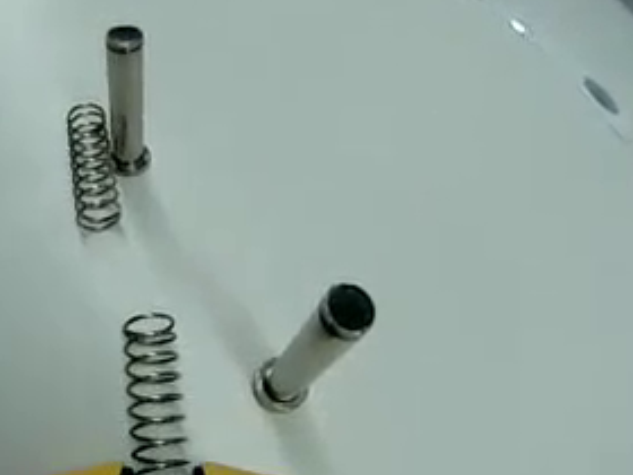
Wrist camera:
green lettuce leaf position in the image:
no green lettuce leaf visible
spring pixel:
(x=152, y=396)
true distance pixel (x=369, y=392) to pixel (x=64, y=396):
9.6 cm
